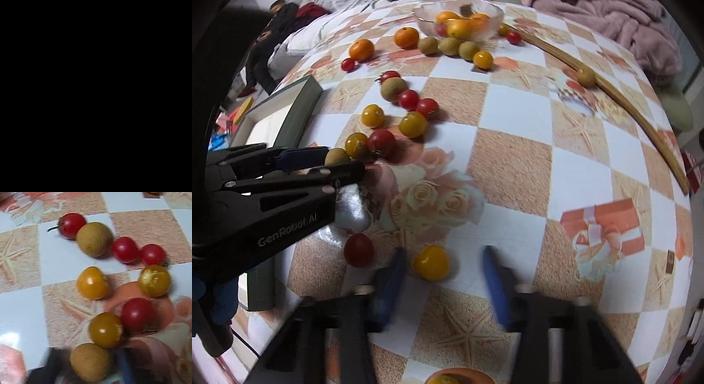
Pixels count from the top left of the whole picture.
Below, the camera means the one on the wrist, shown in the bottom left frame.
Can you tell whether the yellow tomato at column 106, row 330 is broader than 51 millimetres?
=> no
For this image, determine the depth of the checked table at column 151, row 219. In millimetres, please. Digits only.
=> 166
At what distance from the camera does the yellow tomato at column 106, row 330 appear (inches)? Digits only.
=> 4.4
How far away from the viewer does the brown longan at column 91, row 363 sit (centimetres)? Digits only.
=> 10.6
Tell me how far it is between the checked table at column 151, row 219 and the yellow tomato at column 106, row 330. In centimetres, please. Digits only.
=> 11.9
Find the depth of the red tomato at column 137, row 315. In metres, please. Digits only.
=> 0.117
